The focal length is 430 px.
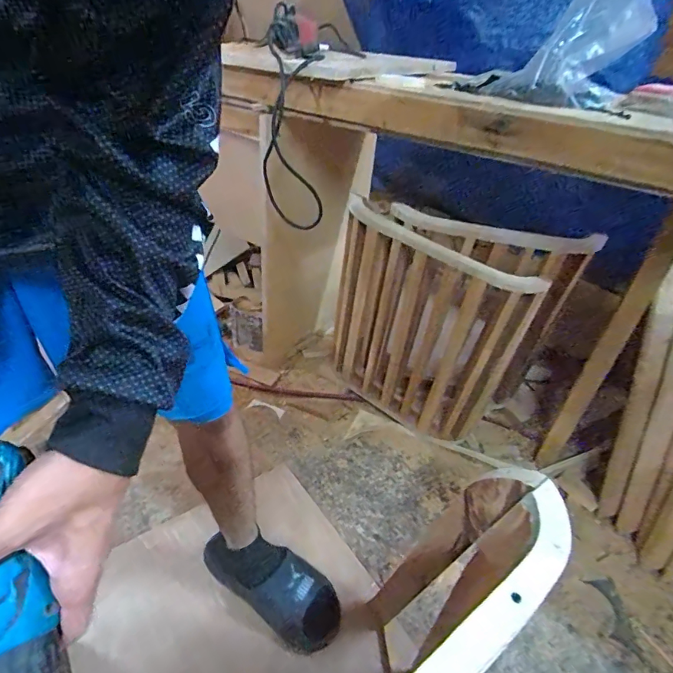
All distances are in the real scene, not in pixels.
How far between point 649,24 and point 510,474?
2.254 ft

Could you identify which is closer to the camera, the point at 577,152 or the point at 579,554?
the point at 577,152

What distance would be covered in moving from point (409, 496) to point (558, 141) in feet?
2.61

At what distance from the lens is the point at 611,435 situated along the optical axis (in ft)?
3.44

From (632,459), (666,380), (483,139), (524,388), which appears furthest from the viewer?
(524,388)

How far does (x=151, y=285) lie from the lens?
26.9 centimetres

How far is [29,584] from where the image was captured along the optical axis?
0.24m

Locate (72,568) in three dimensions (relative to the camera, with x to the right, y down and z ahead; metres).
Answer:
(-0.153, 0.135, 0.249)

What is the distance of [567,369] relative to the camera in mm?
1199

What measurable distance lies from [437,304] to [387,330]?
0.540ft

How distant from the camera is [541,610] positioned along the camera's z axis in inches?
32.14

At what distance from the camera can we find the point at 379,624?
745 mm

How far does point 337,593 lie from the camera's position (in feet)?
2.61

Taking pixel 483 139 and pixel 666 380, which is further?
pixel 666 380

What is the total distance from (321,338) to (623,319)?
804 mm

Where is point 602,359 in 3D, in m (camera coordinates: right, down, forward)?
(0.663, 0.057, 1.072)

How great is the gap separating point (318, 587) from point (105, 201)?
73.9 cm

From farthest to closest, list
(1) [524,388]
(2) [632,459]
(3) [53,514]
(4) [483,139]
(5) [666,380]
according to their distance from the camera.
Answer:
(1) [524,388], (2) [632,459], (5) [666,380], (4) [483,139], (3) [53,514]

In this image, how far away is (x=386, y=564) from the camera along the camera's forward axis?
0.87 meters

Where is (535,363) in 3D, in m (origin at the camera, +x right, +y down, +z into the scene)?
(0.610, 0.084, 1.315)

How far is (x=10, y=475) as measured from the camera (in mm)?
259

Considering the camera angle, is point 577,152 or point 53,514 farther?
point 577,152

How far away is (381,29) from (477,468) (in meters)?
2.10
